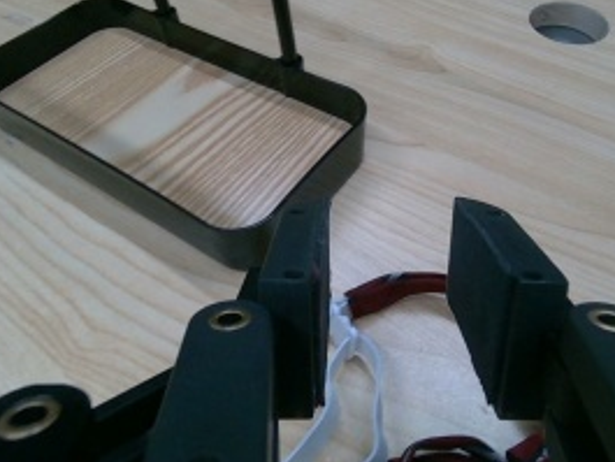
Query: Work out how far the spot at (576, 165) is from the camera's viewpoint. Tell me briefly.
Result: 9.3 in, roughly.
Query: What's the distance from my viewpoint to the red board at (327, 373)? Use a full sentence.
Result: This image doesn't seem to have a red board in it.
Query: How far is the black tray at (161, 119) from where the picture was taken? Tell me briefly.
Result: The black tray at (161, 119) sits about 10.6 in away.
